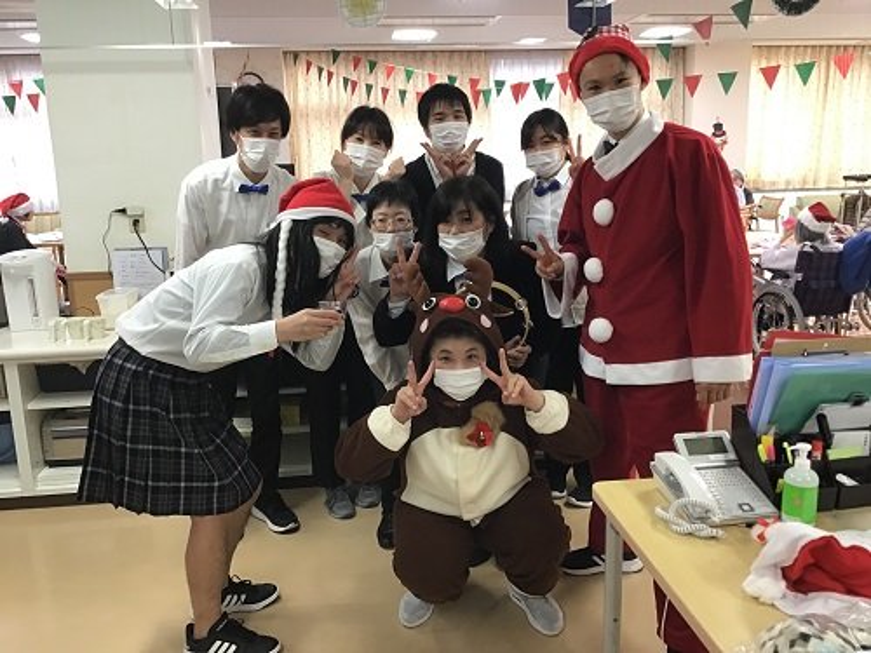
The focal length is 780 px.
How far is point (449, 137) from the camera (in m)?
2.933
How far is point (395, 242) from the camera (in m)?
2.510
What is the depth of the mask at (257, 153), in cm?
260.6
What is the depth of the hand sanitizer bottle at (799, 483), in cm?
145.5
